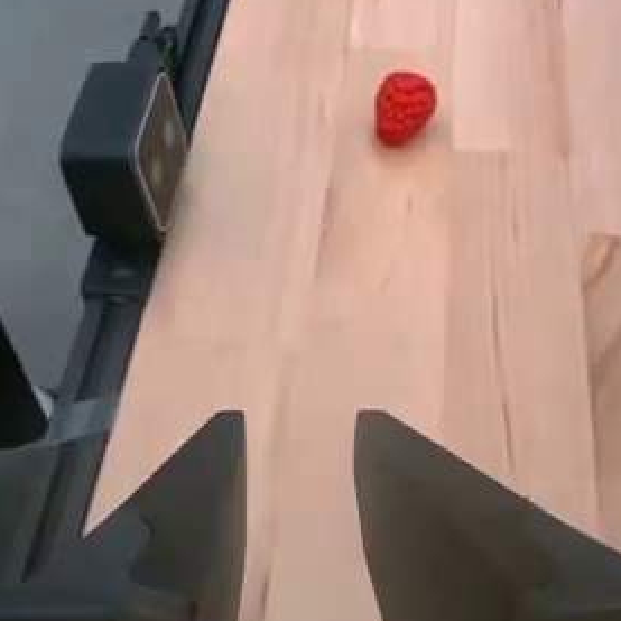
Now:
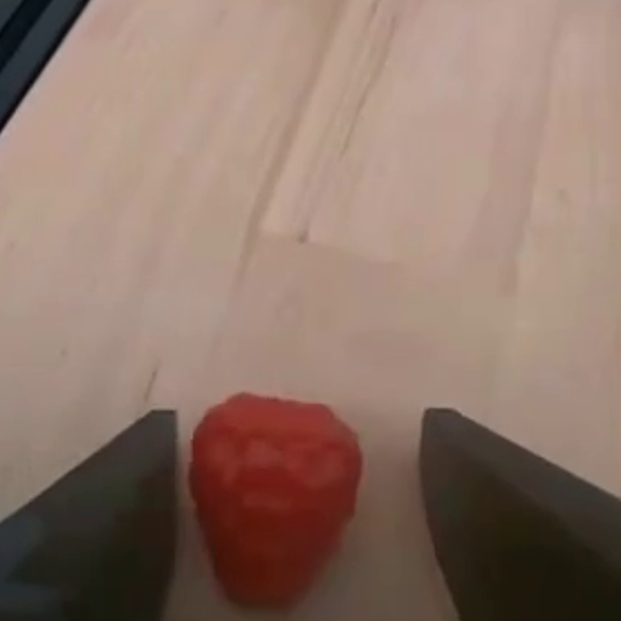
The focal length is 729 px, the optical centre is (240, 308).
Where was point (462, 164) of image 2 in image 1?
[430, 9]
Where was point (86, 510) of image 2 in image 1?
on the gripper
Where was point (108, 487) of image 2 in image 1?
on the gripper
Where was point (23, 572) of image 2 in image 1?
on the gripper
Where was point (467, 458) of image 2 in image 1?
on the gripper
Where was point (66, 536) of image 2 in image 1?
on the gripper
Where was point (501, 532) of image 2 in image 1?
on the gripper
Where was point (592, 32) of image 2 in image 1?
out of view
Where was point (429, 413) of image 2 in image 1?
on the gripper
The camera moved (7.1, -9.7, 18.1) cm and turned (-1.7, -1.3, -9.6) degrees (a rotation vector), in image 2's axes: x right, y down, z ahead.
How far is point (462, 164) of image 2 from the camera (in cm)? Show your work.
In image 1: (430, 9)
Lens distortion: small
Without the rotation = (430, 9) rotated by (1.7, 1.3, 9.6) degrees = (500, 19)
Parallax in y = 19 − 164 = -145 px
Pixels from centre = 19 − 308 = -289 px
Depth = (focal length × move down − pixels from centre × move ahead) ÷ parallax = (729 × (-9.7) − (-289) × 18.1) ÷ (-145) = (-7071.3 − (-5230.9)) ÷ (-145) = -1840.4 ÷ (-145) = 12.7 cm
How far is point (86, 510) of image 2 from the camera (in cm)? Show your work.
In image 1: it moves with the camera, so can't triangulate
Depth by eye ≈ 7.2 cm
